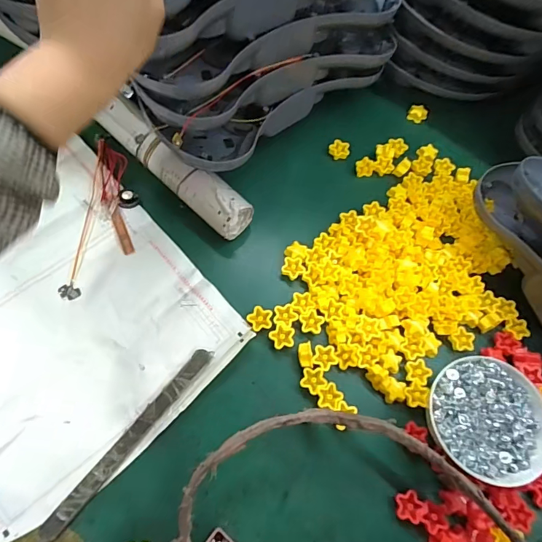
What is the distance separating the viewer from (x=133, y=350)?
0.412m

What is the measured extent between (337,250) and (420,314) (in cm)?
11.4

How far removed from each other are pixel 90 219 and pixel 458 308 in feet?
1.402

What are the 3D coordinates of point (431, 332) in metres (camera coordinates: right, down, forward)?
(0.179, 0.068, 0.448)

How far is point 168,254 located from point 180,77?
0.188 meters

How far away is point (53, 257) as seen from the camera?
44.5 centimetres

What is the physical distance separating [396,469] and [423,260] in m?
0.227

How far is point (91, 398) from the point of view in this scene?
1.276 feet

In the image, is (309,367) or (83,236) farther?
(83,236)

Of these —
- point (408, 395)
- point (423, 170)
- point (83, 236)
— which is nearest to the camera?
point (408, 395)

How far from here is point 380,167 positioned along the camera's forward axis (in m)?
0.529

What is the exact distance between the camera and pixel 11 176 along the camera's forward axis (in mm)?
211

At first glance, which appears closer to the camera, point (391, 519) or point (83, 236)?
point (391, 519)

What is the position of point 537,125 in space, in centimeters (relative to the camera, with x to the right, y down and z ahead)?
(33.9, -18.5, 51.3)

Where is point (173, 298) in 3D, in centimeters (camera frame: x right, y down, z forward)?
(-10.6, 3.0, 43.8)

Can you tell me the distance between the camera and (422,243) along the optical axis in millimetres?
477

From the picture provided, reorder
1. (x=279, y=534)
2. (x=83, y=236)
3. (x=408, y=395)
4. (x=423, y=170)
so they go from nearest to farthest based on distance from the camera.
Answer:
1. (x=279, y=534)
2. (x=408, y=395)
3. (x=83, y=236)
4. (x=423, y=170)

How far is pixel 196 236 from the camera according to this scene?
477 mm

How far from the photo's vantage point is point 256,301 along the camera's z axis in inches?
17.44

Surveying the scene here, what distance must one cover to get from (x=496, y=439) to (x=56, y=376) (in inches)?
16.50

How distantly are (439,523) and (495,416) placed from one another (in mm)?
110

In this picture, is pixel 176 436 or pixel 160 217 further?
pixel 160 217

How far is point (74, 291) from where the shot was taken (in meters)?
0.433
